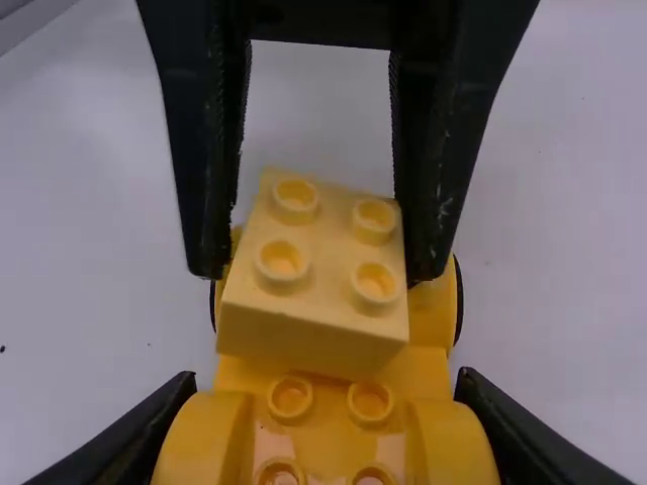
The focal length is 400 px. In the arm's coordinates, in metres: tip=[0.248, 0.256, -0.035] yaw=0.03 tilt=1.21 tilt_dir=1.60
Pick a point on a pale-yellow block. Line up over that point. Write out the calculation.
Pale-yellow block: at (324, 254)
Where the gripper would land: (327, 392)
Error right in the image ≈ -0.001 m
Error up in the image ≈ 0.011 m
Image right, in the arm's axes = (cos(yaw), sin(yaw)) = (cos(0.03), sin(0.03)) = (1.000, 0.030)
Image up, in the arm's axes = (-sin(yaw), cos(yaw)) = (-0.030, 1.000)
Move = error right × image right + error up × image up = -0.001 × (1.000, 0.030) + 0.011 × (-0.030, 1.000) = (-0.001, 0.011) m
Target = tip + move = (0.248, 0.256) + (-0.001, 0.011) = (0.247, 0.267) m
Length of the move = √((-0.001)² + 0.011²) = 0.011 m
Lined up to begin with (within 0.02 m)? 0.011 < 0.02, so yes
